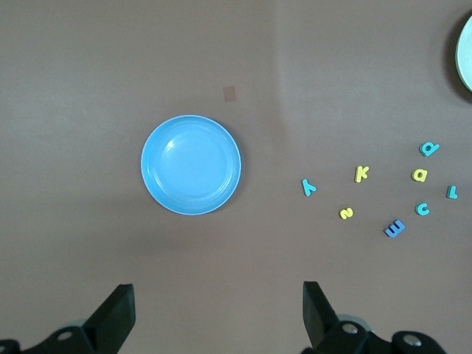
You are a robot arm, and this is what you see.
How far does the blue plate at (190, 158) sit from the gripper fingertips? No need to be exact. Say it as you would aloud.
forty-four centimetres
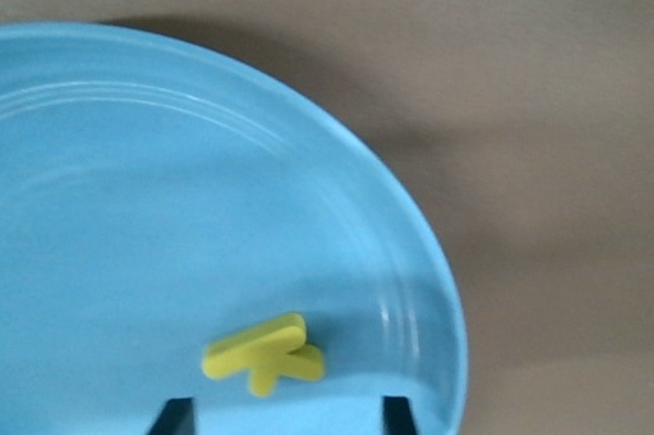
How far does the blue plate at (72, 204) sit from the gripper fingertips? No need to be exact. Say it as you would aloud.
nine centimetres
